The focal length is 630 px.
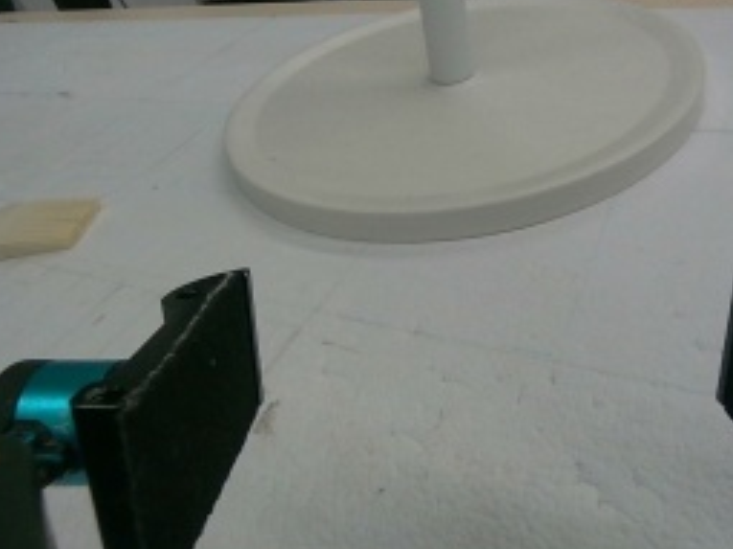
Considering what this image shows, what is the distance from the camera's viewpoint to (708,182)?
199 millimetres

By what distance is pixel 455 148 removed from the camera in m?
0.227

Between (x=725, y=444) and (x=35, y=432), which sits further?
(x=725, y=444)

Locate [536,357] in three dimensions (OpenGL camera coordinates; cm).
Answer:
(4.3, -2.1, -15.6)

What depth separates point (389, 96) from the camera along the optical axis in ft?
0.904

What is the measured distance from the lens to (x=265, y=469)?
0.493 ft

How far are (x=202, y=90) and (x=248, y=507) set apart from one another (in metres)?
0.274

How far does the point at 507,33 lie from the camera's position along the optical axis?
30.4 centimetres

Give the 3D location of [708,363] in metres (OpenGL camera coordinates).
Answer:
(0.082, -0.021, -0.142)

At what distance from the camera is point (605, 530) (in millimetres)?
118

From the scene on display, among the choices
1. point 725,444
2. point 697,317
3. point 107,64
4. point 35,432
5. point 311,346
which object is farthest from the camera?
point 107,64

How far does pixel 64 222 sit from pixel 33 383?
20.7cm

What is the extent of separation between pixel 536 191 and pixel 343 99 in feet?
0.390

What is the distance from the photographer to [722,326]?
0.152 meters

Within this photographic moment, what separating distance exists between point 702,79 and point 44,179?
29.5 cm

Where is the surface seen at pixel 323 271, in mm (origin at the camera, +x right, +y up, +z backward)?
(-13, 1, -206)

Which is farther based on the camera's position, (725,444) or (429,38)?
(429,38)

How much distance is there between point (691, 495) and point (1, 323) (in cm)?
21.8

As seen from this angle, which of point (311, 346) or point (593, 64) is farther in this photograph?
point (593, 64)

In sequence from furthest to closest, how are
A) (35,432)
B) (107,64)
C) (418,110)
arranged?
(107,64), (418,110), (35,432)

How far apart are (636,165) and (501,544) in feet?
0.457

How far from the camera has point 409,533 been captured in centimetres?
12.8

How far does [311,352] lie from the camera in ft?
0.584
